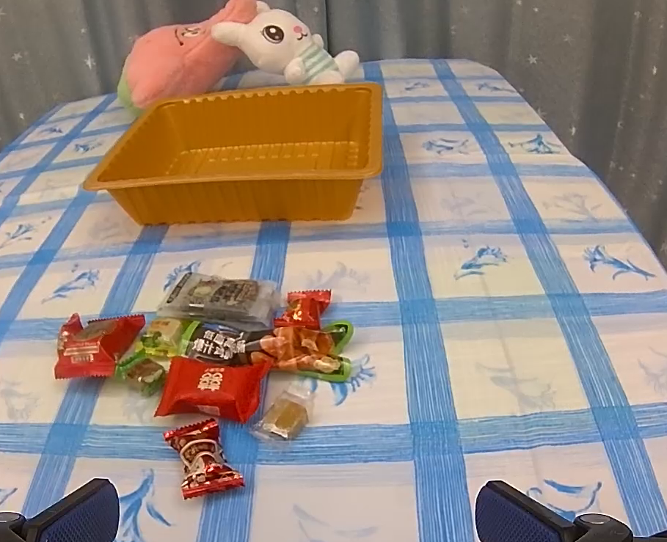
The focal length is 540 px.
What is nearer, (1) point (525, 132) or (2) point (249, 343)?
(2) point (249, 343)

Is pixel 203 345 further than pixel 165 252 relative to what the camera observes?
No

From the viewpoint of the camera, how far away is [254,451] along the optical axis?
302 millimetres

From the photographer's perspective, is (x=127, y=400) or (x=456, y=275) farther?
(x=456, y=275)

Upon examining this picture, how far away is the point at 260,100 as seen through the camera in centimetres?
60.3

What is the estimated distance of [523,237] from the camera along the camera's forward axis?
45.9cm

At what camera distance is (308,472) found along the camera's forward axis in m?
0.288

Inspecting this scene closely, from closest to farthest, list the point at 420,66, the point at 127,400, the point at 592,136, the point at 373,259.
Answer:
the point at 127,400 → the point at 373,259 → the point at 420,66 → the point at 592,136

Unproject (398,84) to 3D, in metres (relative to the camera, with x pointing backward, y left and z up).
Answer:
(-0.794, -0.100, 0.283)

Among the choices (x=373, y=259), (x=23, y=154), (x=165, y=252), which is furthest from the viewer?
(x=23, y=154)

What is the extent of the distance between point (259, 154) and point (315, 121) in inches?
2.88

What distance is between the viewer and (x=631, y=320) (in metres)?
0.365

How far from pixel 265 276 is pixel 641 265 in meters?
0.318

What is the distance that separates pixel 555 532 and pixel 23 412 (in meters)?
0.361

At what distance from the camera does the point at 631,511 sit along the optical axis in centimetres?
24.6

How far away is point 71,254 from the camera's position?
49.3 cm

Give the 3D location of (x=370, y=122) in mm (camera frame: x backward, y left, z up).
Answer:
(-512, -36, 142)

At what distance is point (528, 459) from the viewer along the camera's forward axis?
283mm

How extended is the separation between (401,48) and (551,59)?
29.2 centimetres

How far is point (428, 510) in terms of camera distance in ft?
0.865

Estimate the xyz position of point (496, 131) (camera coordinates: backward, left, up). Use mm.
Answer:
(-633, -197, 173)

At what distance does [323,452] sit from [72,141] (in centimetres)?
65.7

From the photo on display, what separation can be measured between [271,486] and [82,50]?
93.7cm
